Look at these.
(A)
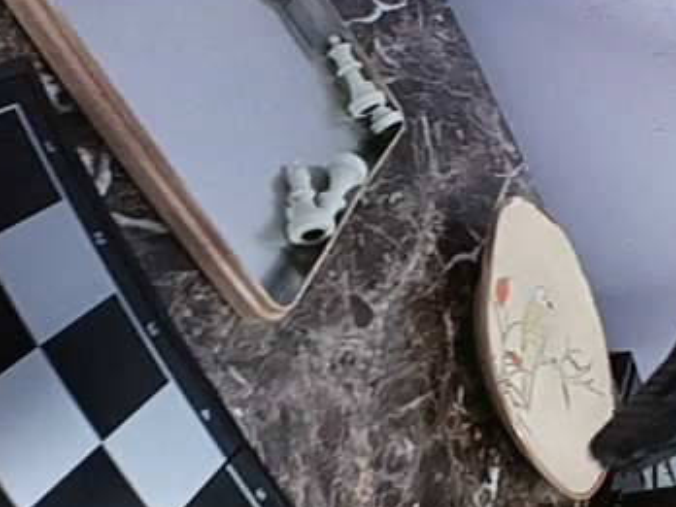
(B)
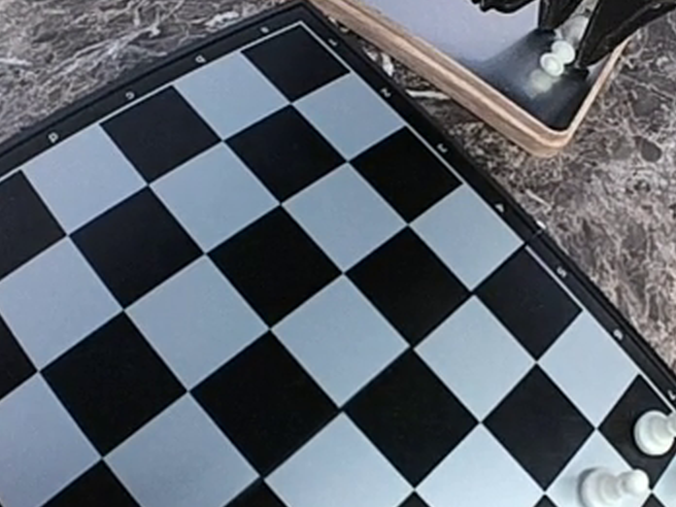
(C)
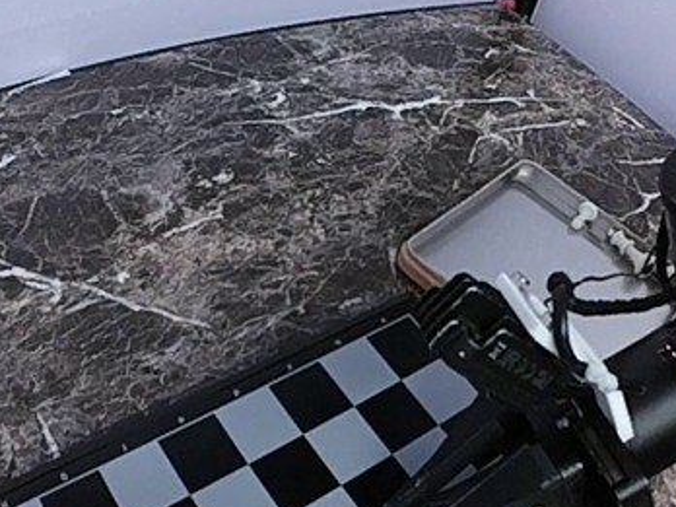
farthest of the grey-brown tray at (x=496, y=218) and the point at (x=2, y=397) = grey-brown tray at (x=496, y=218)
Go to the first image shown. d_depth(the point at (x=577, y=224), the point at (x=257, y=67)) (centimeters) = 30.9
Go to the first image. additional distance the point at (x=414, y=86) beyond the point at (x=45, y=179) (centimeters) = 23.5
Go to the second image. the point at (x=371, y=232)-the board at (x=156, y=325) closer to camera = board at (x=156, y=325)
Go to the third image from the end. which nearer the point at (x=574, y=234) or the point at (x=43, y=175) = point at (x=43, y=175)
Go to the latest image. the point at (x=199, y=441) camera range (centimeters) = 30.2
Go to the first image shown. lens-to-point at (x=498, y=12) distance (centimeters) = 55.2
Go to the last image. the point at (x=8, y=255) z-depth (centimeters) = 37.5
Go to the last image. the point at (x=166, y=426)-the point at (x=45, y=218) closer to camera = point at (x=166, y=426)
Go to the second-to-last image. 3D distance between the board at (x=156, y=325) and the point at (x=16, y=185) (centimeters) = 6.9
